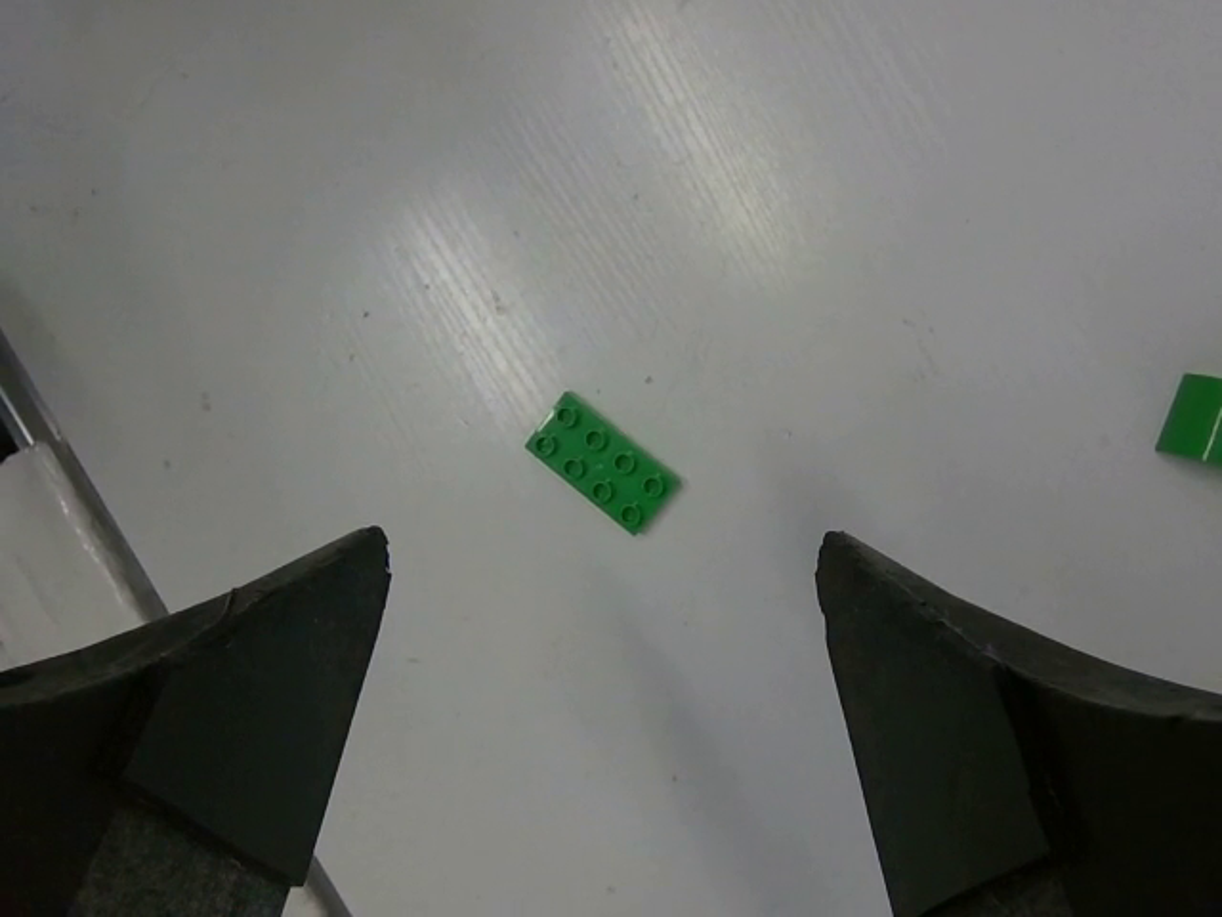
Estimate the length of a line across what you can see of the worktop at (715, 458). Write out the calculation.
Physical span ~ 50.8 cm
Edge pixels: (81, 458), (1165, 458)
Apparent span = 1165 - 81 = 1084 px
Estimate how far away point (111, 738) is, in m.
0.07
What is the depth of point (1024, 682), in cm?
7.5
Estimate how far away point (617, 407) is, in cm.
33.2
